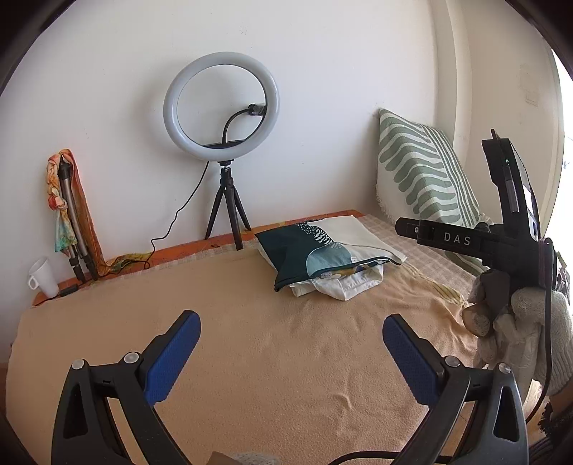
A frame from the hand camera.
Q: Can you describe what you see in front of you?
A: I see a tan cloth-covered surface with a pile of folded fabric, a ring light on a tripod, a white mug and a striped pillow by a white wall, with black gripper fingers in the foreground and another handheld black device on the right.
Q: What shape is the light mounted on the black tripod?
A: The light is shaped like a ring.
Q: What is the depth value of the tan blanket at <271, 357>?
A: About 282 mm
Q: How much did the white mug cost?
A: I can't tell from the photo.
Q: Need the farther of point <226, 401> and point <199, 169> from the camera.
A: Point <199, 169>
Q: Taking point <347, 387> as the reference, how far behind it is point <366, 239> in depth?
A: About 228 mm
